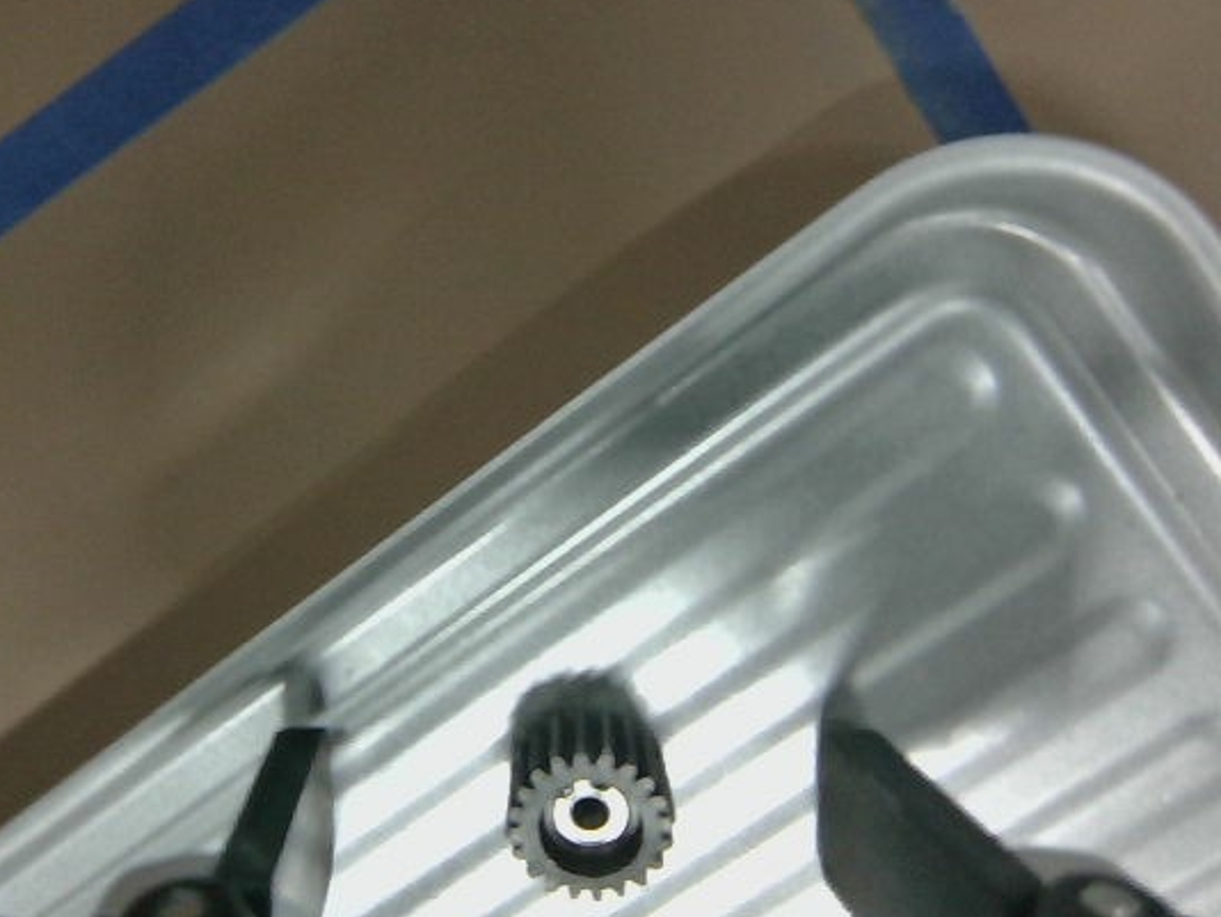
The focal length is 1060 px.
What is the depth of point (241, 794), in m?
0.15
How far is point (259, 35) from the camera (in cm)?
13.4
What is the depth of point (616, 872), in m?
0.14
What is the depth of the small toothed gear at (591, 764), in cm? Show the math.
Actual span ≈ 2.6 cm
Edge pixels: (591, 675), (591, 890)
Apparent span = 890 - 675 = 215 px
Depth = focal length × actual span / apparent span = 1060 × 2.6 / 215 = 12.8 cm
